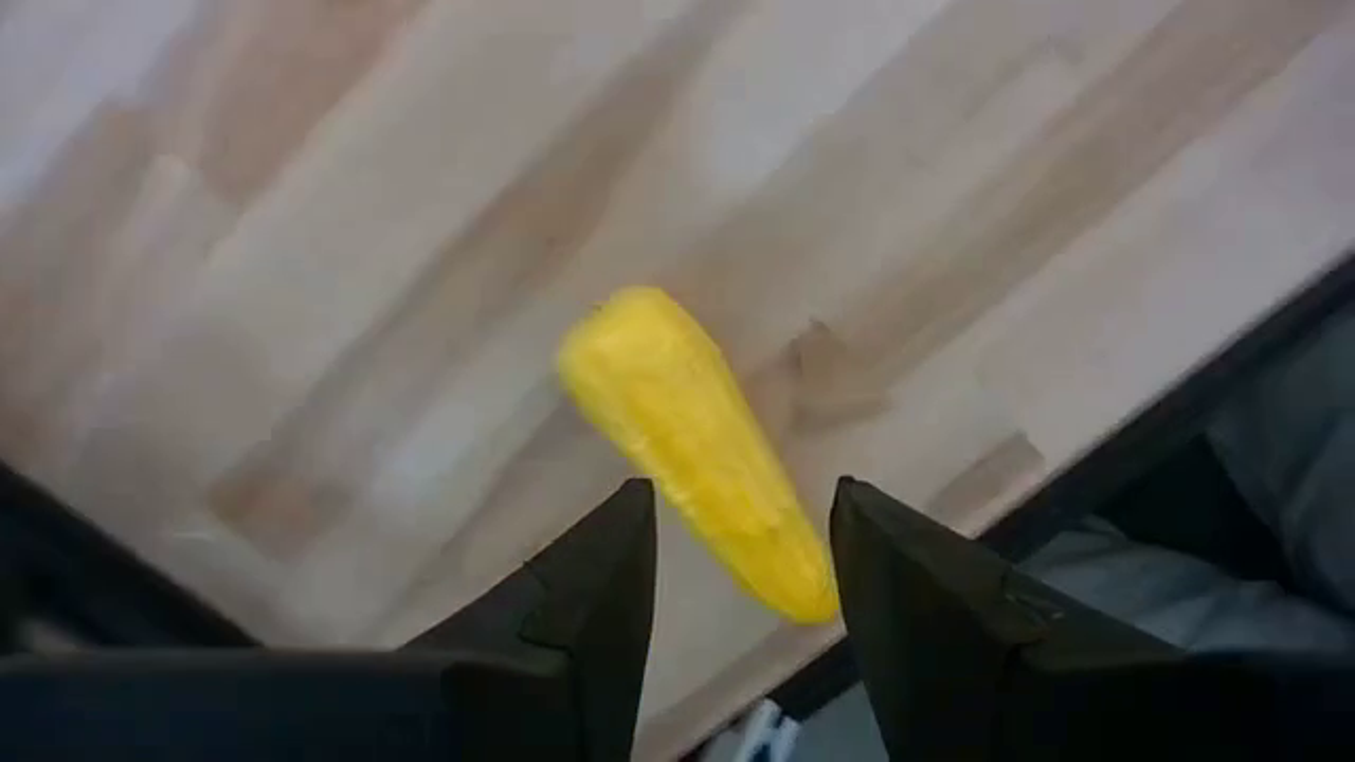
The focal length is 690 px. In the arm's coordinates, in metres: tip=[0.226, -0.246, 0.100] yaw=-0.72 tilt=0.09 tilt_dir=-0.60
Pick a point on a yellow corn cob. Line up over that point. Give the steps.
Yellow corn cob: at (646, 377)
Where the gripper would land: (700, 369)
Error right in the image ≈ -0.014 m
Error up in the image ≈ 0.000 m
Image right, in the arm's axes = (cos(yaw), sin(yaw)) = (cos(-0.72), sin(-0.72)) = (0.752, -0.659)
Image up, in the arm's axes = (-sin(yaw), cos(yaw)) = (0.659, 0.752)
Move = error right × image right + error up × image up = -0.014 × (0.752, -0.659) + 0.000 × (0.659, 0.752) = (-0.011, 0.009) m
New position = tip + move = (0.226, -0.246) + (-0.011, 0.009) = (0.215, -0.237) m
Distance to move = √((-0.011)² + 0.009²) = 0.014 m
Lined up before moving (within 0.02 m)? 0.014 < 0.02, so yes
